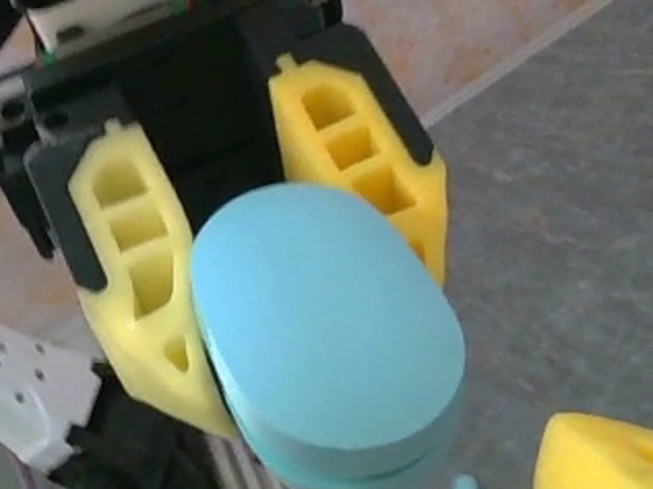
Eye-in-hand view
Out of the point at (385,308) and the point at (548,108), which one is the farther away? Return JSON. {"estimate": "point at (548,108)"}
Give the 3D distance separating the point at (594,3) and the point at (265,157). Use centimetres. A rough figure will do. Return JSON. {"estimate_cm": 69}
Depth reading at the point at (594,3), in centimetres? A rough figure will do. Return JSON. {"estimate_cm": 81}
